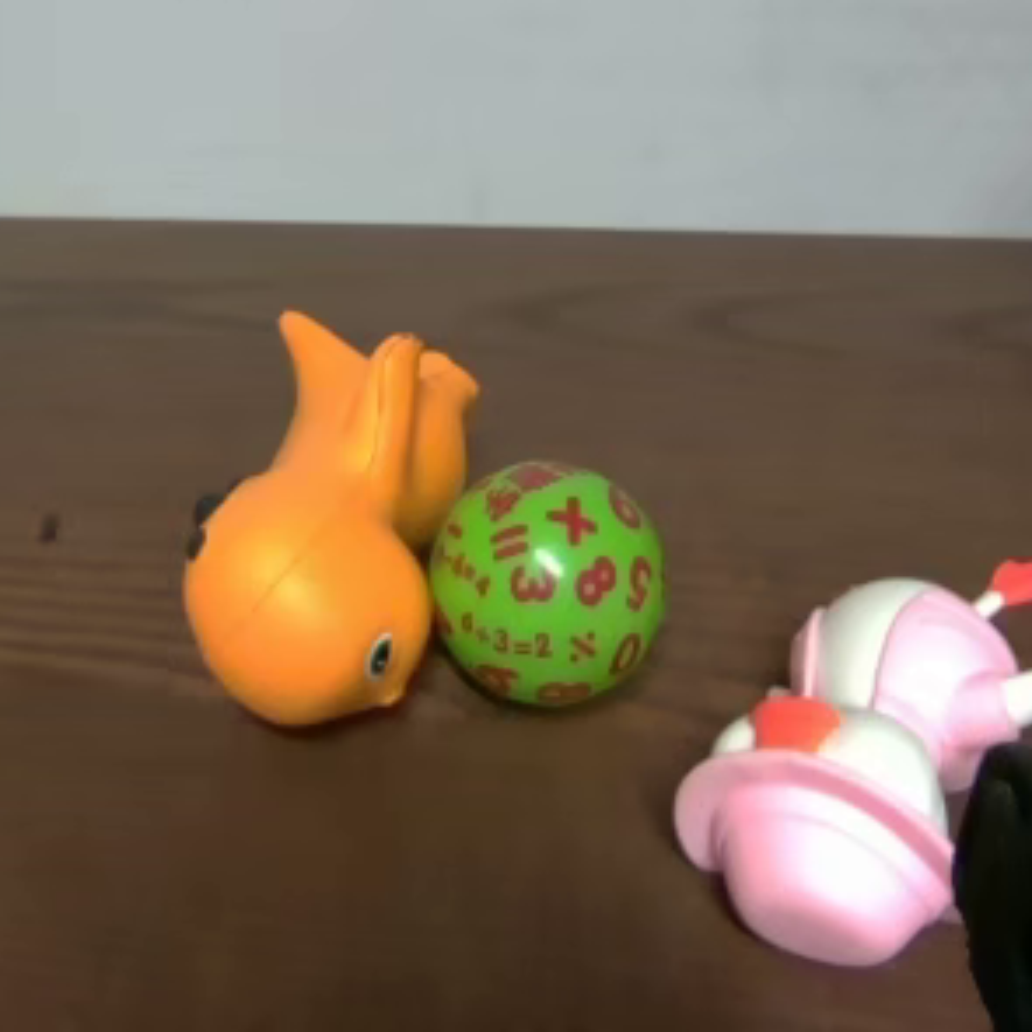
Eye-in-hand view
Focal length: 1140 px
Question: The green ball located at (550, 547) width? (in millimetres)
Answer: 62

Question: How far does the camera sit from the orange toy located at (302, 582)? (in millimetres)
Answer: 295

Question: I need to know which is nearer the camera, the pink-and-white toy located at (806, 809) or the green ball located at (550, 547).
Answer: pink-and-white toy

